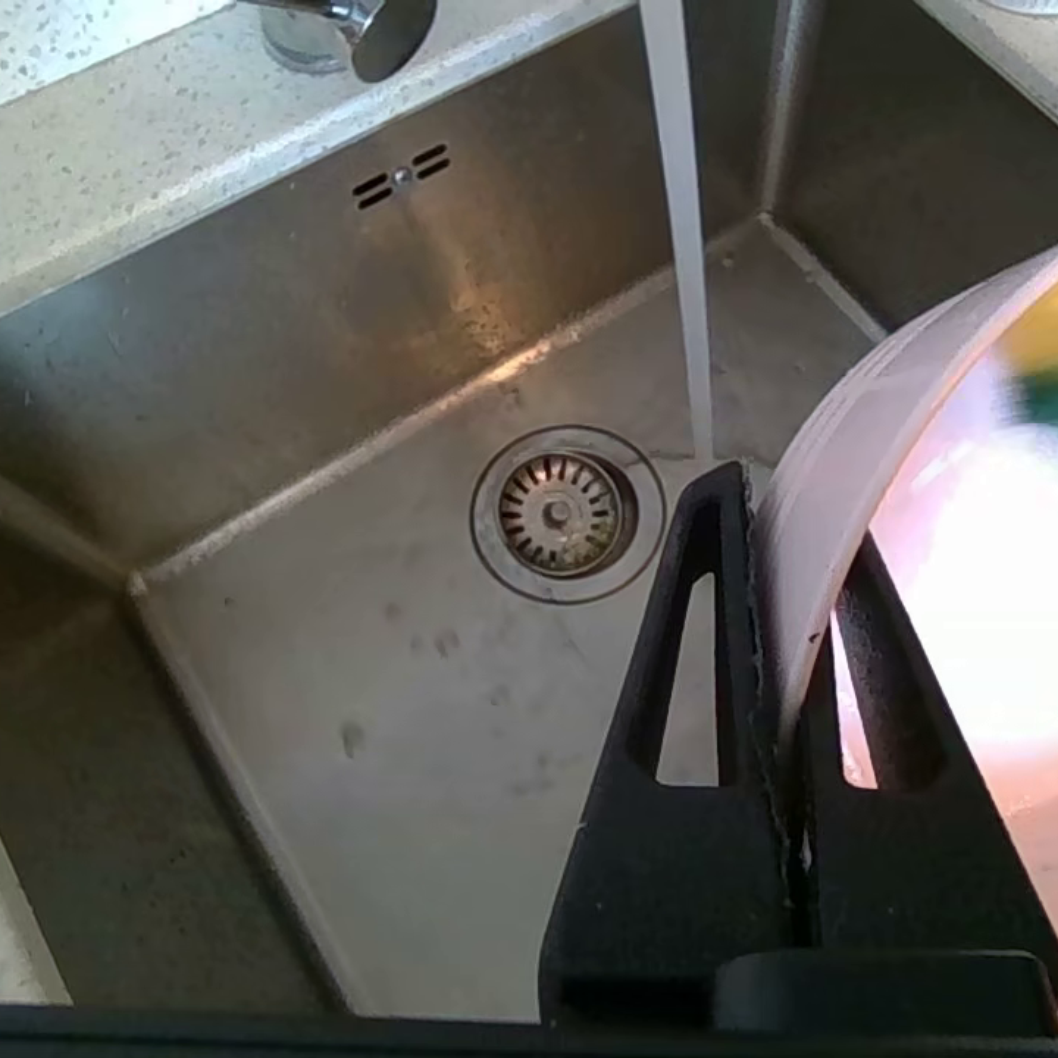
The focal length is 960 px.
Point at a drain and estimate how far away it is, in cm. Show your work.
Position in the image: (572, 501)
Opposite edges: (567, 426), (567, 603)
Apparent size = 603 - 426 = 177 px
True size ~ 11.2 cm
Distance = focal length * true size / apparent size = 960 * 11.2 / 177 = 60.7 cm
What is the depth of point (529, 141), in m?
0.481
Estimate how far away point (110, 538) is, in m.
0.502
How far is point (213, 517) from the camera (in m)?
0.540
